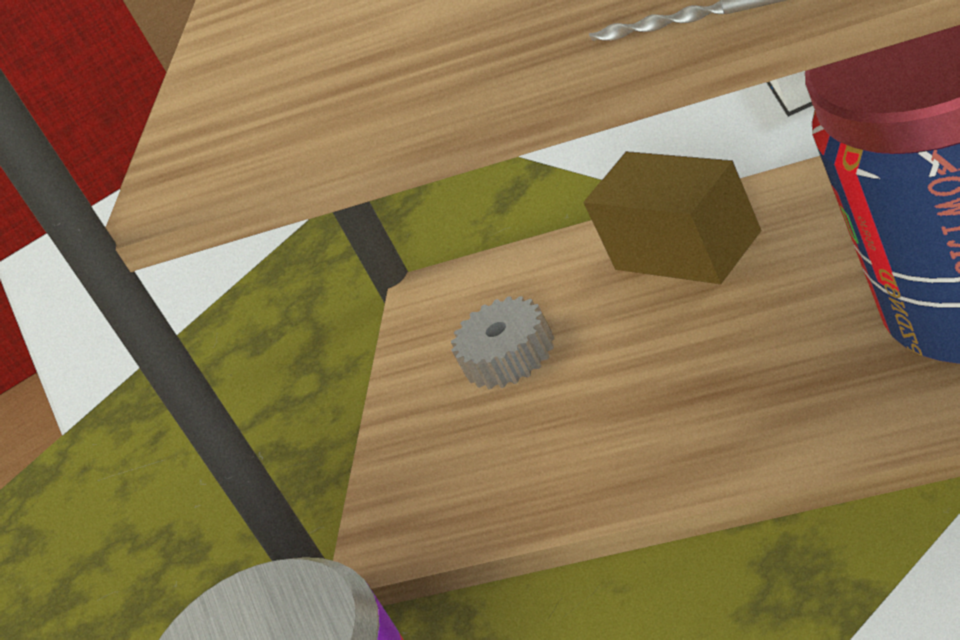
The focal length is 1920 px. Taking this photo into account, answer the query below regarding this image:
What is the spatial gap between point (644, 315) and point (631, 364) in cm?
2.6

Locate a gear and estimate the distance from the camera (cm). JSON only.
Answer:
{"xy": [502, 342], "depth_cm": 69.1}

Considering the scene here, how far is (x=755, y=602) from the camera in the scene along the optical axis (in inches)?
22.75

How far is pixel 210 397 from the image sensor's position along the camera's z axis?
0.588 meters

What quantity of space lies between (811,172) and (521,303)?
11.9 cm

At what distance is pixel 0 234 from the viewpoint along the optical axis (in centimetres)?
264.3

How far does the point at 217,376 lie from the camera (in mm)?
791

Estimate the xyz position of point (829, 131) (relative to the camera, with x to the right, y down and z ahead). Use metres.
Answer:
(0.104, -0.056, 0.571)

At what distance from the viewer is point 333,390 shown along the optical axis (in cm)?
75.0

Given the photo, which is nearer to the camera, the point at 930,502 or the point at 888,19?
the point at 888,19

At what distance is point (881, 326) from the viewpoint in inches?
24.99

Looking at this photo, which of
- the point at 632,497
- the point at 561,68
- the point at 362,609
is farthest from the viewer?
the point at 632,497

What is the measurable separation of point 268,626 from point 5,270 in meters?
0.515

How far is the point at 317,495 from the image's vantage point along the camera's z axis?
2.309 feet

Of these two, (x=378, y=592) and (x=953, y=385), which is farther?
(x=378, y=592)

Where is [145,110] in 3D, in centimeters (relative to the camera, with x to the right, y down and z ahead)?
(-46.0, -28.8, 264.3)

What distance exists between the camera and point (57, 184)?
1.762 feet

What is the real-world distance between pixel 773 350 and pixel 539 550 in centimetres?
10.6
